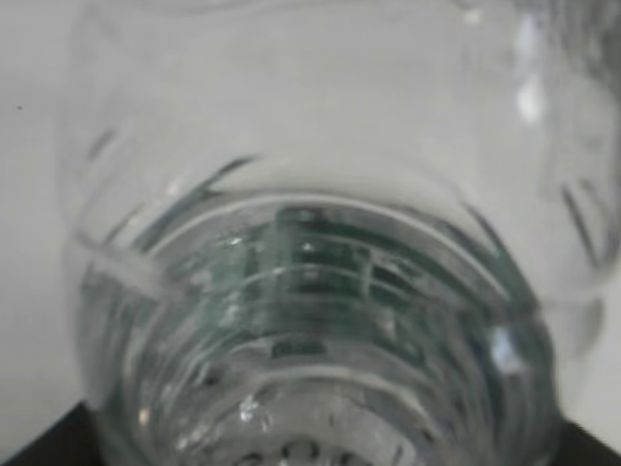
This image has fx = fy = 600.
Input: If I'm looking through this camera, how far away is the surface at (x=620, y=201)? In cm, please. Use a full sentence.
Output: In this image, the depth of the surface at (x=620, y=201) is roughly 23.2 centimeters.
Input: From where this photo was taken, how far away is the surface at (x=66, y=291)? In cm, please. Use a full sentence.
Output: The estimated depth of the surface at (x=66, y=291) from the camera is 17.2 centimeters.
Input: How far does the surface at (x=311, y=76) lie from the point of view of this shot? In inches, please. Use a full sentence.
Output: The camera is separated from the surface at (x=311, y=76) by 10.9 inches.
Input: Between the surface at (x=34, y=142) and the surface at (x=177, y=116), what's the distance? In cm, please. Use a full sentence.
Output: The surface at (x=34, y=142) and the surface at (x=177, y=116) sit about 5.5 centimeters from each other.
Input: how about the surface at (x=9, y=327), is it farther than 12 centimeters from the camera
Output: yes
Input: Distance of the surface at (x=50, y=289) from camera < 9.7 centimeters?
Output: no
